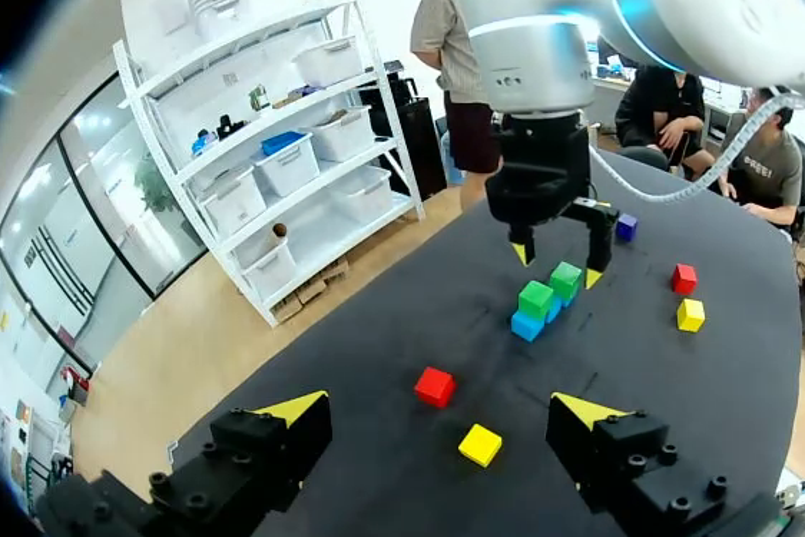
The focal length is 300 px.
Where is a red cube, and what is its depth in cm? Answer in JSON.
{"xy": [434, 387], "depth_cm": 30.3}
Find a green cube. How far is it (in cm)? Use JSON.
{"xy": [536, 295], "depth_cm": 32.3}
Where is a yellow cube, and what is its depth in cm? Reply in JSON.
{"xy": [479, 446], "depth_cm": 25.1}
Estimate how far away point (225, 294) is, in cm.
183.2
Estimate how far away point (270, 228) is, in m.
1.420
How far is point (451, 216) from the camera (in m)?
1.852
